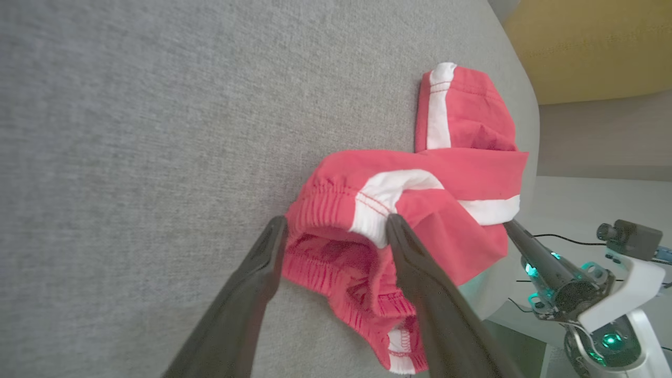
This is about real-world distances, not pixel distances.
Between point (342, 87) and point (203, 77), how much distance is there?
0.240 ft

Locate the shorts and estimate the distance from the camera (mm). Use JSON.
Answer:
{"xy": [479, 174], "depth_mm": 198}

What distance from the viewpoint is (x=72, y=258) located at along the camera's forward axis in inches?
3.20

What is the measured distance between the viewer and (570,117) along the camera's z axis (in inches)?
28.06

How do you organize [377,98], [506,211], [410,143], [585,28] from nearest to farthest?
1. [377,98]
2. [410,143]
3. [506,211]
4. [585,28]

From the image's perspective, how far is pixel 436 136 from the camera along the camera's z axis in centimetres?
18.6

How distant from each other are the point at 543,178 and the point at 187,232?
118.8 cm

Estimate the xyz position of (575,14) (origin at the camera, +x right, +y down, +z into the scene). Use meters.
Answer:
(0.489, -0.380, 0.487)

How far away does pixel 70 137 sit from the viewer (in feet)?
0.251

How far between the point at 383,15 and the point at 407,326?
217 millimetres

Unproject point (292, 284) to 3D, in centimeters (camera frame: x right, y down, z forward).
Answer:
(-2.4, 4.7, 14.2)

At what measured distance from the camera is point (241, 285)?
2.82 inches

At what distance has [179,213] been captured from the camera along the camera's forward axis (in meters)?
0.100

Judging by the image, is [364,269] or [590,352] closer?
[364,269]

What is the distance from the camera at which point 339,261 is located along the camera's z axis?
0.133 metres

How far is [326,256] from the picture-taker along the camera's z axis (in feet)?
0.431

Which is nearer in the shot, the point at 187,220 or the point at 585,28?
the point at 187,220

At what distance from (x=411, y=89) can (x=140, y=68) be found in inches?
6.40
